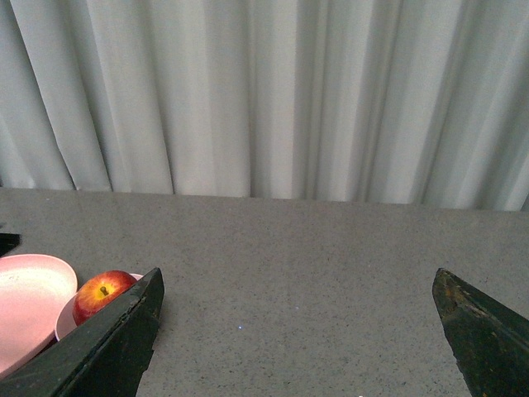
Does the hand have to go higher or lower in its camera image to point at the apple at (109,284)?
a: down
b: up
a: down
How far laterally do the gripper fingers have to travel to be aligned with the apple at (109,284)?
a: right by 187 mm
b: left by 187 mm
b: left by 187 mm
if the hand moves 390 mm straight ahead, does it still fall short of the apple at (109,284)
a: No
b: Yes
a: No
